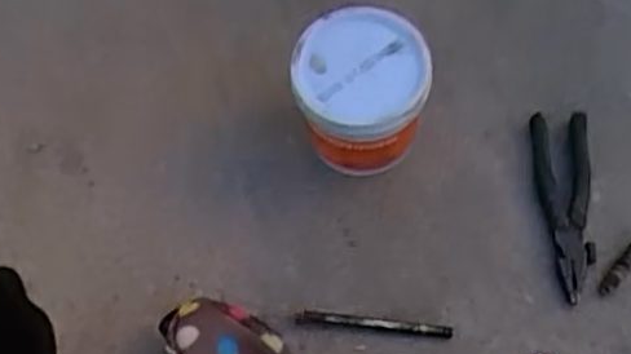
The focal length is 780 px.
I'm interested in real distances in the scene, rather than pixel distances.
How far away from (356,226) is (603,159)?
25.8 cm

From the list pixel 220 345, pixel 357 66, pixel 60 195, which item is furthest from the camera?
pixel 60 195

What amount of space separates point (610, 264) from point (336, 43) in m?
0.329

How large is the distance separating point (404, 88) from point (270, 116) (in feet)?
0.527

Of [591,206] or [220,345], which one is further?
[591,206]

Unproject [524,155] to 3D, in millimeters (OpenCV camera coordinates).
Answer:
(210, -21, 778)

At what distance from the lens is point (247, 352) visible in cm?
65.9

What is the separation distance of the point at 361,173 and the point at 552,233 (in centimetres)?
19.0

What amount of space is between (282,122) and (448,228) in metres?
0.191

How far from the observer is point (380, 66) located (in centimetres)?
69.6

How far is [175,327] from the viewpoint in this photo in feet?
2.125

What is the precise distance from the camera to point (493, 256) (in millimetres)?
725

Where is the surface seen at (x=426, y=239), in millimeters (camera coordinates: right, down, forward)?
(104, 59, 731)

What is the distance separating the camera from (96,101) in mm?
899

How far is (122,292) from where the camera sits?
722mm

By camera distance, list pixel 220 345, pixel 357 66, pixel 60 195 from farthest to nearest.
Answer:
pixel 60 195 > pixel 357 66 > pixel 220 345

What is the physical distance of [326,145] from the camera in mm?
709

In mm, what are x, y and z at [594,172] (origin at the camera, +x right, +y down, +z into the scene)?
(274, -4, 760)

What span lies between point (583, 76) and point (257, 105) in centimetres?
34.3

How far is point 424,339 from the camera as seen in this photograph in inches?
27.57

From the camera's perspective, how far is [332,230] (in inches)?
28.90

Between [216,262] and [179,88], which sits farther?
[179,88]

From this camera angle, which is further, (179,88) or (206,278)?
(179,88)
